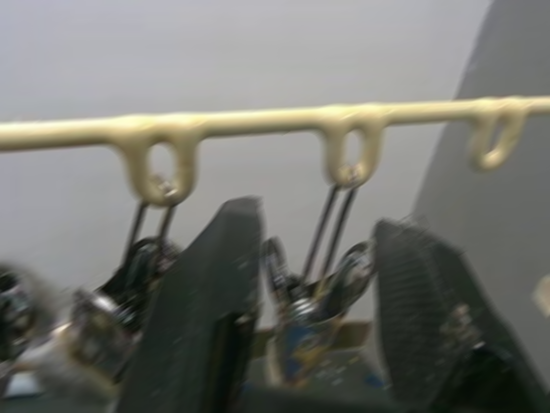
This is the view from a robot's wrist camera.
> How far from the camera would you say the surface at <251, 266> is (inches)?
Depth: 3.0 inches.
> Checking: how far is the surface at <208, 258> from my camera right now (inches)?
Close to 3.0 inches.
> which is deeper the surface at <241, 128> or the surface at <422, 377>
The surface at <241, 128> is further away.
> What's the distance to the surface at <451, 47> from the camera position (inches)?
About 30.2 inches from the camera.
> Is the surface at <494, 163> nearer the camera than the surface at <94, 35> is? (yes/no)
Yes.
